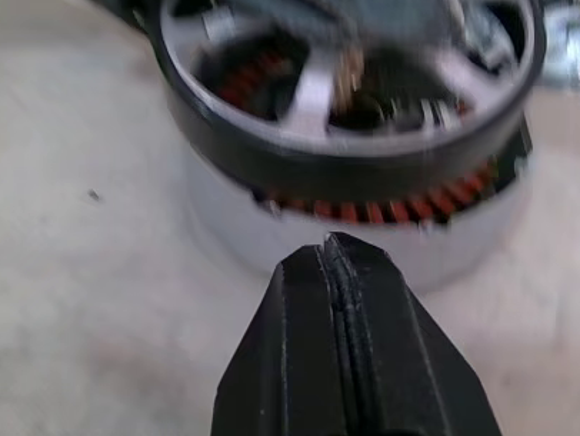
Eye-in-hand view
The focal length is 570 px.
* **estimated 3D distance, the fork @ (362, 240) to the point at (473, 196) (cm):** fork not found
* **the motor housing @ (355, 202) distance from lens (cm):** 11
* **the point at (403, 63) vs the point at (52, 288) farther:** point at (52, 288)
